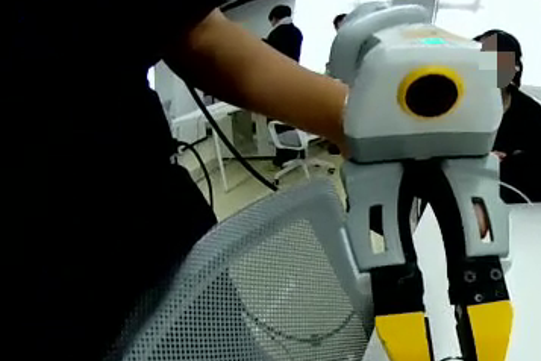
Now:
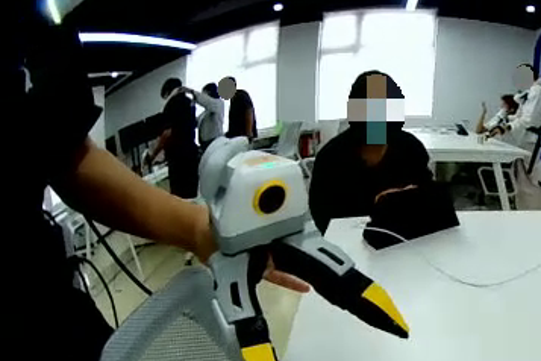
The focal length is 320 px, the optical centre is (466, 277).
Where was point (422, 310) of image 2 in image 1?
[535, 274]
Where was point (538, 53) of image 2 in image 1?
out of view
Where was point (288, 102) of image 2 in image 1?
hidden
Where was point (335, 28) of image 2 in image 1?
out of view
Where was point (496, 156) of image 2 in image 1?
out of view
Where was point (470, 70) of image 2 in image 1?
out of view
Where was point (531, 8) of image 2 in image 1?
out of view
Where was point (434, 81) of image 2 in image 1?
out of view
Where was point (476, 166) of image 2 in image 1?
out of view
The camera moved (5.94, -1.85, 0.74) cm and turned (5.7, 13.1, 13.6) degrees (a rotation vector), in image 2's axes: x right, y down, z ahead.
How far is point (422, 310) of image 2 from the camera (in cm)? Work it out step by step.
In image 1: (535, 274)
Lens distortion: small
Without the rotation = (535, 274) rotated by (-5.7, -13.1, -13.6) degrees = (463, 298)
Disparity in x = 463 − 422 = 41 px
Pixels from centre = 463 − 466 = -3 px
Depth = (focal length × move right − pixels from centre × move ahead) / disparity = (320 × 5.94 − (-3) × 0.74) / 41 = (1900.8 − (-2.22)) / 41 = 1903.02 / 41 = 46.4 cm
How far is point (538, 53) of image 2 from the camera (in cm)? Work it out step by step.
In image 1: out of view, so can't triangulate
Depth by eye ≈ 385.3 cm
